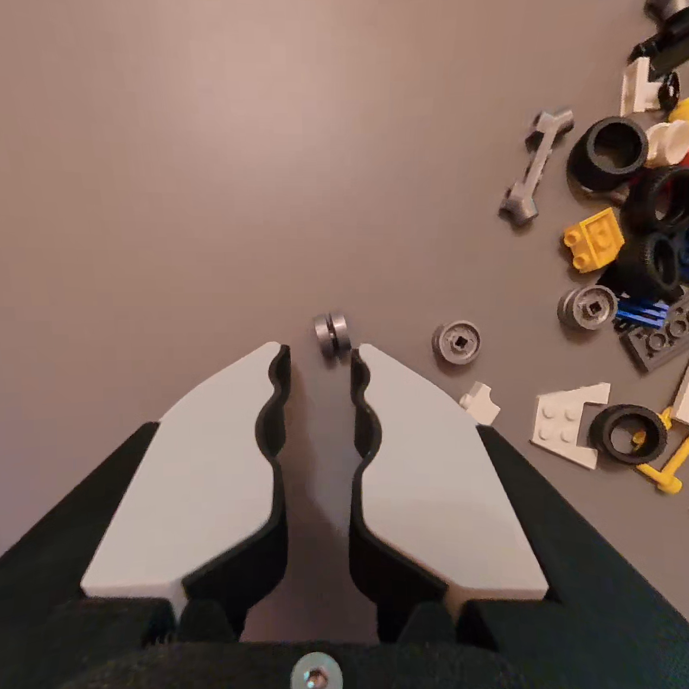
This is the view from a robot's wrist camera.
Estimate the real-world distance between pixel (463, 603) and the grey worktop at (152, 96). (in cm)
16.9
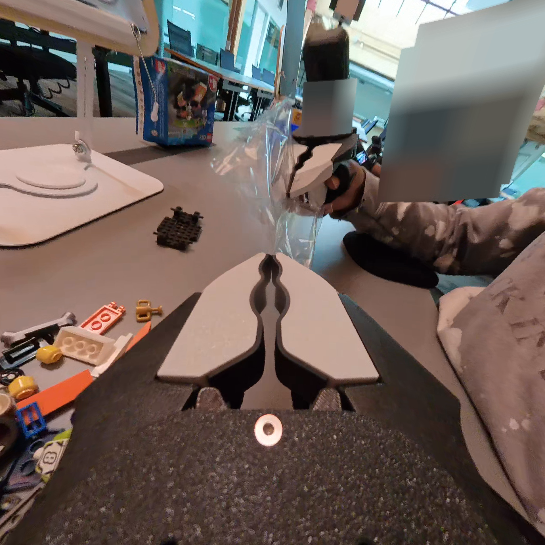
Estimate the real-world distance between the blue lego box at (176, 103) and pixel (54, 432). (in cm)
55.0
